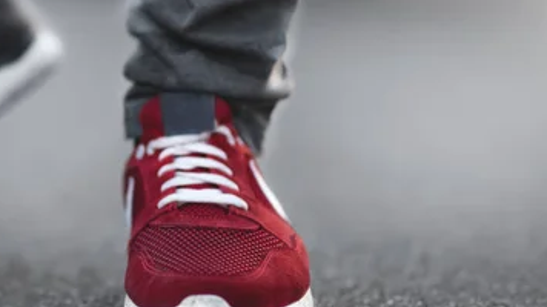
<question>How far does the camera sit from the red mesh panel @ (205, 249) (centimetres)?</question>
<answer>Approx. 112 centimetres</answer>
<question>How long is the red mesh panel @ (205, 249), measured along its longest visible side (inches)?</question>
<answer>Approx. 3 inches</answer>
